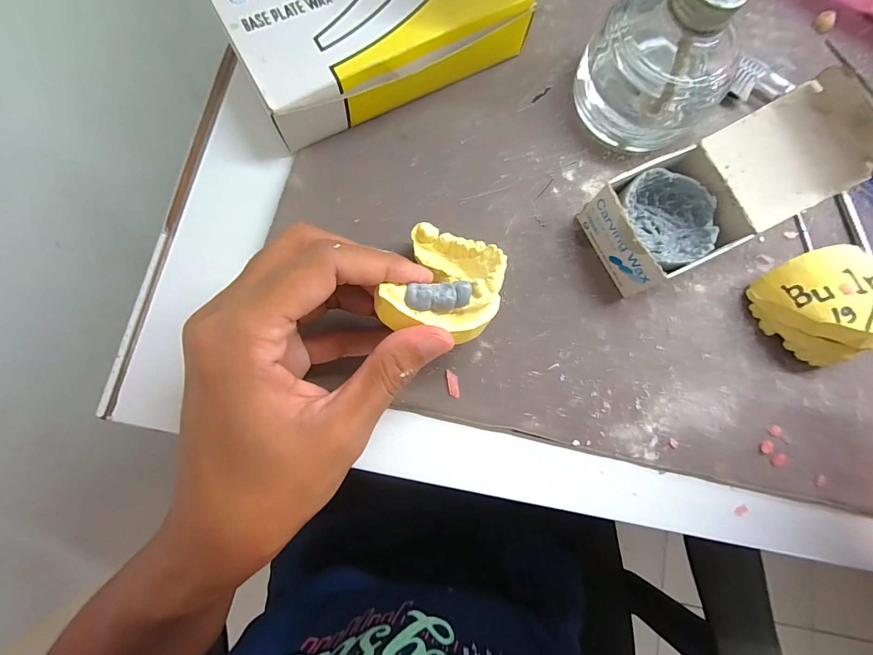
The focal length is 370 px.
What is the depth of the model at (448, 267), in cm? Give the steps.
Edge pixels: (380, 284), (491, 320)
Real span ≈ 5.2 cm
Span in pixels = √((491 − 380)² + (320 − 284)²) = 117 px
Depth = focal length × real span / span in pixels = 370 × 5.2 / 117 = 16.4 cm
